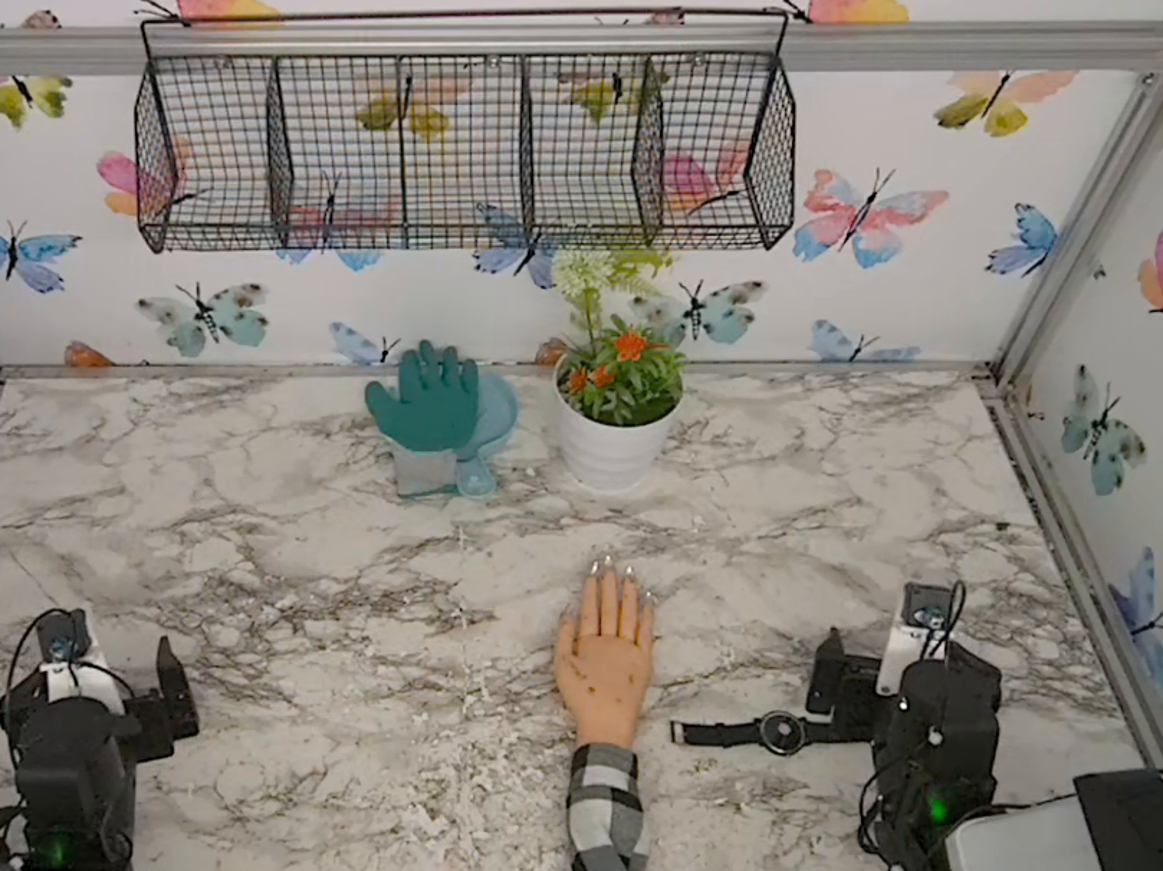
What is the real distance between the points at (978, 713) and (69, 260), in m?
0.955
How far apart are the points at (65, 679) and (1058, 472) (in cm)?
105.5
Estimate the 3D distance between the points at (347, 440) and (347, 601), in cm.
20.3
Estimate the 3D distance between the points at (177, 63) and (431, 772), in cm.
65.3
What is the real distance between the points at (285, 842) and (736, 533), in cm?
52.9
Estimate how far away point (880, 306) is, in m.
1.188
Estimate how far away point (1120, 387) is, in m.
1.097
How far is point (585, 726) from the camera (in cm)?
93.3
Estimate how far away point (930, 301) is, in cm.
118.5
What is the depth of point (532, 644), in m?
1.009
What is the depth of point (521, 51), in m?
0.940
